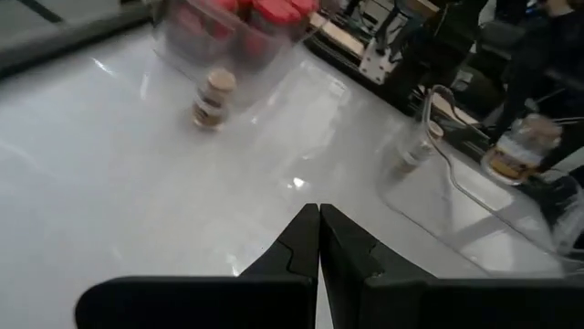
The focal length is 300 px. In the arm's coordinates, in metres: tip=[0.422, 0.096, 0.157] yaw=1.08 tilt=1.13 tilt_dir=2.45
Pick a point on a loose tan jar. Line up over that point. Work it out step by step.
Loose tan jar: pixel (214, 95)
Spot straight below the gripper: (225, 328)
Gap right in the image: about -0.053 m
Gap up in the image: about 0.197 m
Image right, in the arm's axes = (cos(yaw), sin(yaw)) = (cos(1.08), sin(1.08)) = (0.471, 0.882)
Image up, in the arm's axes = (-sin(yaw), cos(yaw)) = (-0.882, 0.471)
Move = gap right * image right + gap up * image up = -0.053 * (0.471, 0.882) + 0.197 * (-0.882, 0.471) = (-0.199, 0.046) m
Goal = tip + move = (0.422, 0.096) + (-0.199, 0.046) = (0.223, 0.142) m
Length of the move = sqrt((-0.199)^2 + 0.046^2) = 0.204 m
Already lined up (within 0.02 m)? 0.204 >= 0.02, so no
